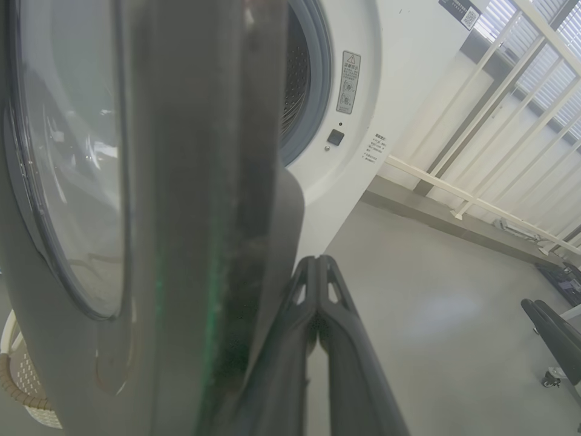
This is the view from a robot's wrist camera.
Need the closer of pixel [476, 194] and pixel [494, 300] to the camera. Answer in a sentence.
Pixel [494, 300] is nearer.
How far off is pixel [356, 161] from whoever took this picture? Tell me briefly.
48 centimetres from the camera.
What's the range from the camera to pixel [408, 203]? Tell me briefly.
About 150 centimetres.
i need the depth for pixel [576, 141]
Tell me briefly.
Roughly 134 centimetres.
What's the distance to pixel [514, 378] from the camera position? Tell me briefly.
Roughly 93 centimetres from the viewpoint.
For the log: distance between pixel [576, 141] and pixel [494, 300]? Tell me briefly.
Around 94 centimetres.
